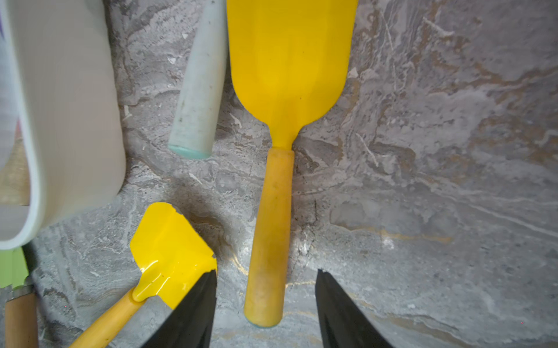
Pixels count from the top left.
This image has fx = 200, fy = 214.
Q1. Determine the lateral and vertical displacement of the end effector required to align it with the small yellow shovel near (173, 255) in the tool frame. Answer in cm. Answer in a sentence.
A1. In the end effector's frame, pointing the fingers straight at the small yellow shovel near (173, 255) calls for a shift of 8.0 cm to the left and 4.4 cm down.

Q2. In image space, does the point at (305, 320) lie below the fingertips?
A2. Yes.

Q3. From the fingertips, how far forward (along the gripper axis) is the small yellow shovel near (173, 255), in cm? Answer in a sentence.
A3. Ignoring sideways offset, the small yellow shovel near (173, 255) is ahead of the fingertips along the tool axis by 5.3 cm.

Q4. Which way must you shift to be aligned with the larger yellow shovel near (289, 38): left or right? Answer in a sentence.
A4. To bring the tool in line with the larger yellow shovel near (289, 38), nudge it right.

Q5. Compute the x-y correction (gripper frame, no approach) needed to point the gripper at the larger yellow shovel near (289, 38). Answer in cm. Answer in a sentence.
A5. To line the gripper up with the larger yellow shovel near (289, 38) in its own frame, it should move 1.2 cm to the right and 10.3 cm up.

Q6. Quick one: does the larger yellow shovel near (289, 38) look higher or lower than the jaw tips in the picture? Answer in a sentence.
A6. In the picture, the larger yellow shovel near (289, 38) appears higher than the jaw tips.

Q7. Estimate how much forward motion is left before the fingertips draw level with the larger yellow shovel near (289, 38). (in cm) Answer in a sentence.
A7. The gripper's remaining advance to be level with the larger yellow shovel near (289, 38) is 7.6 cm.

